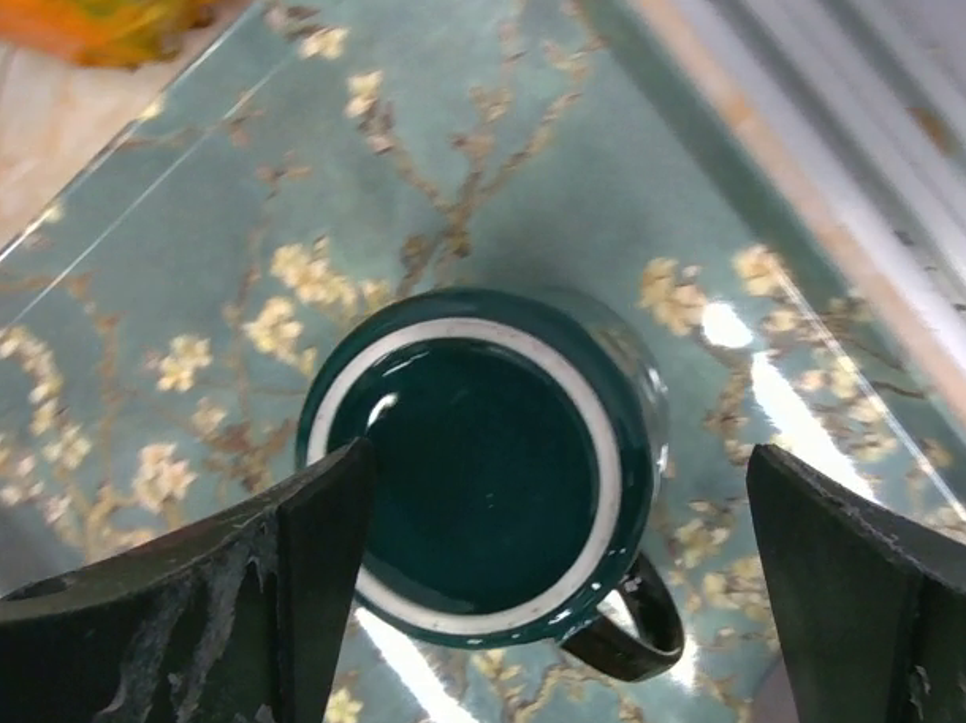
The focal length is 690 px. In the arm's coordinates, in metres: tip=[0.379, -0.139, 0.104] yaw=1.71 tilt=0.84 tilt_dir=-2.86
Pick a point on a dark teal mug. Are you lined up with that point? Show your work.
Dark teal mug: at (486, 456)
Where the gripper would land if lowered vertically: (561, 459)
Gap right in the image ≈ -0.017 m
Gap up in the image ≈ 0.001 m
Image right, in the arm's axes = (cos(yaw), sin(yaw)) = (cos(1.71), sin(1.71)) = (-0.139, 0.990)
Image up, in the arm's axes = (-sin(yaw), cos(yaw)) = (-0.990, -0.139)
Move = gap right × image right + gap up × image up = -0.017 × (-0.139, 0.990) + 0.001 × (-0.990, -0.139) = (0.001, -0.017) m
Target = tip + move = (0.379, -0.139) + (0.001, -0.017) = (0.380, -0.156) m
Distance to move = √(0.001² + (-0.017)²) = 0.017 m
Lined up (within 0.02 m)? 0.017 < 0.02, so yes
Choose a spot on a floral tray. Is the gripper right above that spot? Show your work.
Floral tray: at (146, 298)
Where the gripper would land if lowered vertically: (561, 459)
Gap right in the image ≈ -0.169 m
Gap up in the image ≈ 0.042 m
Image right, in the arm's axes = (cos(yaw), sin(yaw)) = (cos(1.71), sin(1.71)) = (-0.139, 0.990)
Image up, in the arm's axes = (-sin(yaw), cos(yaw)) = (-0.990, -0.139)
Move = gap right × image right + gap up × image up = -0.169 × (-0.139, 0.990) + 0.042 × (-0.990, -0.139) = (-0.018, -0.173) m
Target = tip + move = (0.379, -0.139) + (-0.018, -0.173) = (0.361, -0.312) m
Distance to move = √((-0.018)² + (-0.173)²) = 0.174 m
Lined up (within 0.02 m)? 0.174 ≥ 0.02, so no
